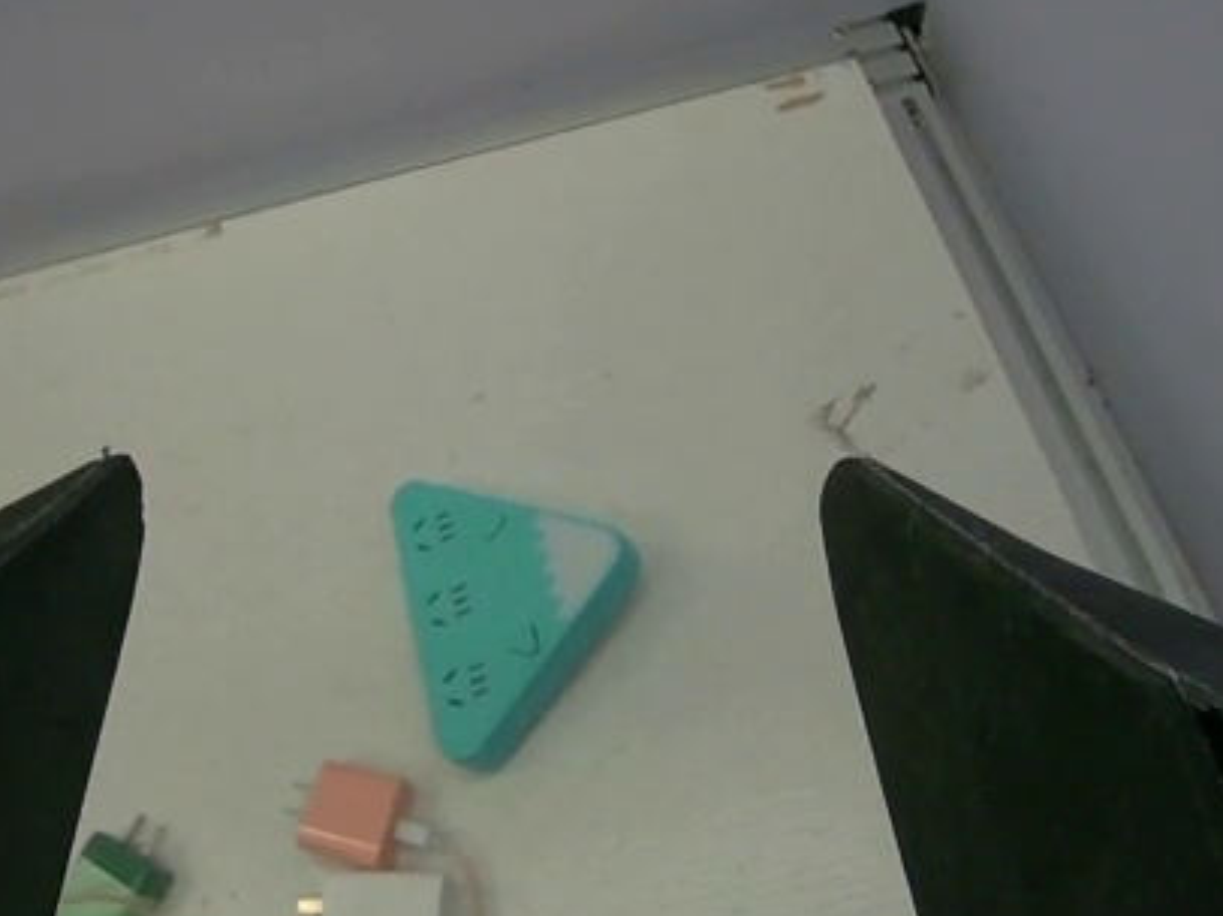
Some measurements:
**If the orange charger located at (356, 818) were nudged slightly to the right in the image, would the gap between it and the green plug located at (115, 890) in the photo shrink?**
no

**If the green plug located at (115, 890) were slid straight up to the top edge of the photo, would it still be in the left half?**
yes

